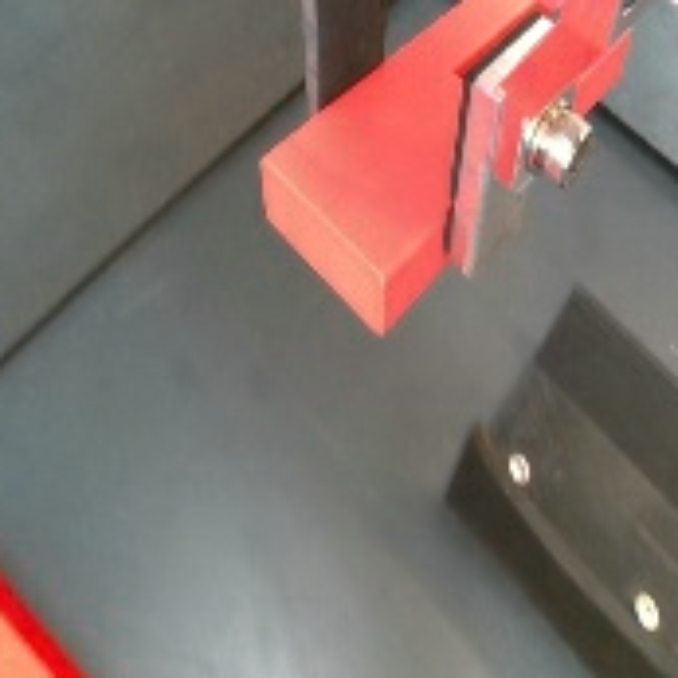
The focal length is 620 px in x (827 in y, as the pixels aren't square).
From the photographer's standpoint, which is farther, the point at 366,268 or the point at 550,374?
the point at 550,374

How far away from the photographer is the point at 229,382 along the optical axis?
1.125 ft

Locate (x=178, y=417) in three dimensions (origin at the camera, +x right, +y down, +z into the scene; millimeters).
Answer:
(-86, 31, 336)

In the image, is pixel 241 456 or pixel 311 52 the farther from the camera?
pixel 241 456

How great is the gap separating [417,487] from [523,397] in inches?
2.70

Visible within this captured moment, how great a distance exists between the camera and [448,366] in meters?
0.344

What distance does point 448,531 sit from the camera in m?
0.314

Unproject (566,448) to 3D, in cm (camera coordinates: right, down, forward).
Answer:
(12.0, 4.3, 32.0)

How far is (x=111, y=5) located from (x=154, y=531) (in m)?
0.216

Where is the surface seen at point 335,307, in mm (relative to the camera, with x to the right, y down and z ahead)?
(-2, -14, 358)

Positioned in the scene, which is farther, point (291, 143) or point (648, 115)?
point (648, 115)

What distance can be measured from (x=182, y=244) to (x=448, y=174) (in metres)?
0.261

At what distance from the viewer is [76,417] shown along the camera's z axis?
0.337 meters

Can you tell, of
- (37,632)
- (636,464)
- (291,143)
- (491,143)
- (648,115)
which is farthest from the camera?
(648,115)

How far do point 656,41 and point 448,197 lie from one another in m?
0.321

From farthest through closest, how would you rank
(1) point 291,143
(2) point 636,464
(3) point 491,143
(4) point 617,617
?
(2) point 636,464 > (4) point 617,617 > (1) point 291,143 > (3) point 491,143

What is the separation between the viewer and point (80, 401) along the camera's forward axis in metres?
0.340

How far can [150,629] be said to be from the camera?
0.301 metres

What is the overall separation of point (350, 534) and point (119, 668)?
4.59 inches

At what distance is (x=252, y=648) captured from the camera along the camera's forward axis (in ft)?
0.975

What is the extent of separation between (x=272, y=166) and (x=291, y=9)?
28.7 centimetres

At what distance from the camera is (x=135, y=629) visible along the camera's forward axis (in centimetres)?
30.1

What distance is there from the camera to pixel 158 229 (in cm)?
37.7
